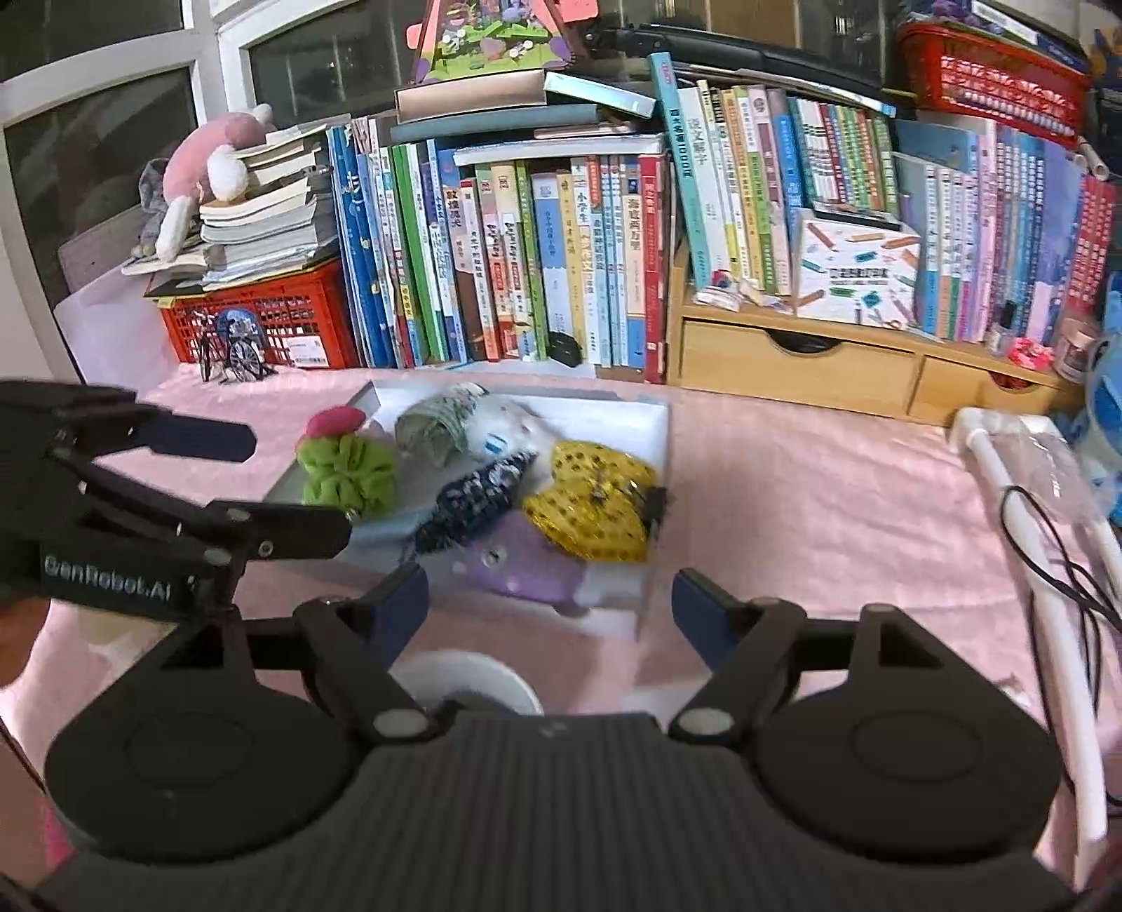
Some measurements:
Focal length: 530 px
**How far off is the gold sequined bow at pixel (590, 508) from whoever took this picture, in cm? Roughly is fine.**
33 centimeters

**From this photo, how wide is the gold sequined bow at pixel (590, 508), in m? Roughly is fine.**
0.07 meters

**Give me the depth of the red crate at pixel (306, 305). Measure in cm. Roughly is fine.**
55 centimeters

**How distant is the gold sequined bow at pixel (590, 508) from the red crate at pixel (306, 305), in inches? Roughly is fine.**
17 inches

